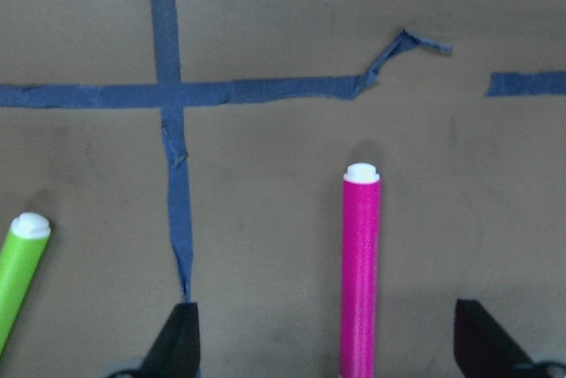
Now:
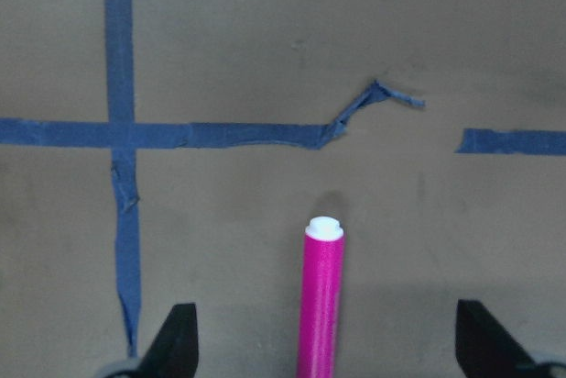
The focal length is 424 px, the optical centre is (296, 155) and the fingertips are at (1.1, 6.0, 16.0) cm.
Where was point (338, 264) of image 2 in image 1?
[376, 206]
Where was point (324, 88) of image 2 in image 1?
[355, 40]
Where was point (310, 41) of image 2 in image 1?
out of view
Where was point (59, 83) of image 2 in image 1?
[111, 49]
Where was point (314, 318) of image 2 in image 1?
[356, 259]
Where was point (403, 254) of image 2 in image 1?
[438, 198]
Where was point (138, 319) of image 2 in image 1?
[191, 269]
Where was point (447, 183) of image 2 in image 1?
[477, 127]
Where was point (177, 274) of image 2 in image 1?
[225, 225]
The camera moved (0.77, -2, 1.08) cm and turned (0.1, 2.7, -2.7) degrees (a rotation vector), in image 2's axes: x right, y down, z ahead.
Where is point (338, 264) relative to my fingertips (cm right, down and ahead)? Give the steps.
In image 1: (376, 206)
Lens distortion: small
Without the rotation = (376, 206) rotated by (-0.1, -2.7, 2.7) degrees = (353, 210)
Parallax in y = 210 - 264 = -54 px
Pixels from centre = 210 - 155 = 55 px
Depth = (focal length * move down - pixels from centre * move ahead) / parallax = (424 * (-2) - 55 * 1.08) / (-54) = (-848 - 59.4) / (-54) = -907.4 / (-54) = 16.8 cm
Right of the camera = (x - centre x) * depth / focal length = (338 - 296) * 16.8 / 424 = 1.7 cm
Down from the camera = (y - centre y) * depth / focal length = (264 - 155) * 16.8 / 424 = 4.3 cm
Offset = (right, down, depth) - fingertips = (1.7, 4.3, 16.8) - (1.1, 6.0, 16.0) = (0.6, -1.7, 0.8) cm
If I closed now, would that point be between the fingertips? maybe
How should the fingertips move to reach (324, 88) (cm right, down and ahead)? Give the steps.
In image 1: (355, 40)
Lens distortion: small
Without the rotation = (355, 40) rotated by (-0.1, -2.7, 2.7) degrees = (340, 44)
Parallax in y = 44 - 88 = -44 px
Pixels from centre = 44 - 155 = -111 px
Depth = (focal length * move down - pixels from centre * move ahead) / parallax = (424 * (-2) - (-111) * 1.08) / (-44) = (-848 - (-119.88)) / (-44) = -728.12 / (-44) = 16.5 cm
Right of the camera = (x - centre x) * depth / focal length = (324 - 296) * 16.5 / 424 = 1.1 cm
Down from the camera = (y - centre y) * depth / focal length = (88 - 155) * 16.5 / 424 = -2.6 cm
Offset = (right, down, depth) - fingertips = (1.1, -2.6, 16.5) - (1.1, 6.0, 16.0) = (0.0, -8.6, 0.5) cm
If I closed now, would that point be between the fingertips? no
